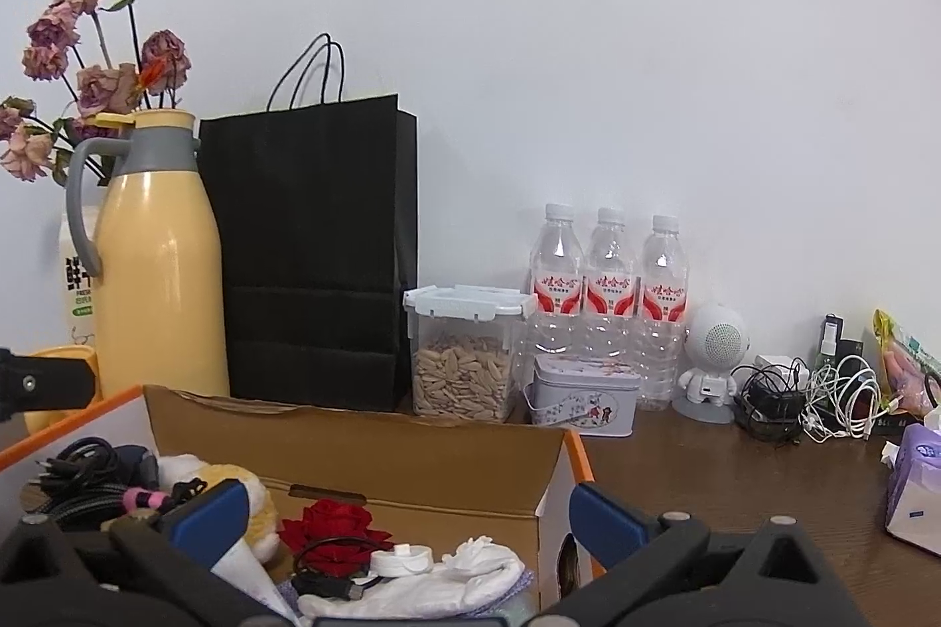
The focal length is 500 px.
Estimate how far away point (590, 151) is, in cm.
51.2
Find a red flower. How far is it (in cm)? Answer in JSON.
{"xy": [338, 523], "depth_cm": 25.4}
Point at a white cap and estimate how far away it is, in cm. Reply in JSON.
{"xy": [404, 560], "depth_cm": 20.0}
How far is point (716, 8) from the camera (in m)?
0.414
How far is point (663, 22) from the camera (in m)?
0.441
